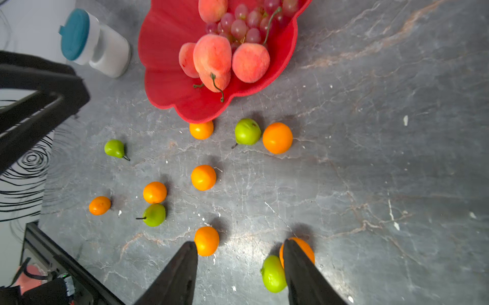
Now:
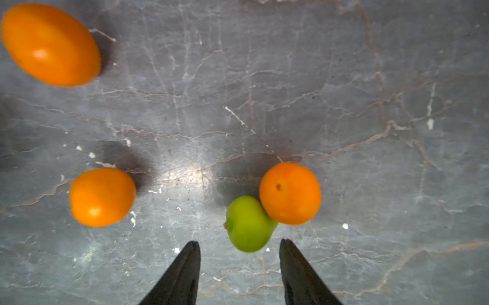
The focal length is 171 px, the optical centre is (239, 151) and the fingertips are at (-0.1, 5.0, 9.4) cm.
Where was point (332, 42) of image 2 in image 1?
[317, 175]
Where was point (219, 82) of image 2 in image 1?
[262, 190]
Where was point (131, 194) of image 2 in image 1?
[217, 241]
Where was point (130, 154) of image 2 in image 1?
[219, 221]
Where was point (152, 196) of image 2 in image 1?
[226, 247]
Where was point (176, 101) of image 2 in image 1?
[242, 197]
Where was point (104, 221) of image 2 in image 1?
[205, 252]
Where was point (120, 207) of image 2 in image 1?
[213, 247]
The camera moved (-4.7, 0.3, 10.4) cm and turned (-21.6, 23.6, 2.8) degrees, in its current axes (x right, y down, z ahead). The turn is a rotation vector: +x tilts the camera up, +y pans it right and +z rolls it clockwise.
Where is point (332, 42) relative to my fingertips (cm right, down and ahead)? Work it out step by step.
Match in image 1: (317, 175)
Lens distortion: small
Without the rotation = (317, 175) rotated by (21.6, -23.6, -2.8) degrees = (241, 108)
Disparity in x = 241 - 332 = -91 px
Pixels from centre = 241 - 239 = 2 px
Depth = (focal length * move right - pixels from centre * move ahead) / disparity = (171 * (-4.7) - 2 * 10.4) / (-91) = (-803.7 - 20.8) / (-91) = -824.5 / (-91) = 9.1 cm
Right of the camera: about 5.0 cm
Down from the camera: about -5.4 cm
From the fingertips = (right, down, depth) - fingertips = (5.0, -5.4, 9.1) - (-0.1, 5.0, 9.4) = (5.1, -10.4, -0.3) cm
Between the fingers? no
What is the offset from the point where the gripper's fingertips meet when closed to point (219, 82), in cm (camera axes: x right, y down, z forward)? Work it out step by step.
Match in image 1: (262, 190)
Lens distortion: small, but non-square pixels can throw off triangulation
Depth by eye: about 9.9 cm
Right of the camera: about -1.1 cm
Down from the camera: about -3.7 cm
From the fingertips = (right, down, depth) - fingertips = (-1.1, -3.7, 9.9) - (-0.1, 5.0, 9.4) = (-1.0, -8.7, 0.5) cm
Between the fingers? no
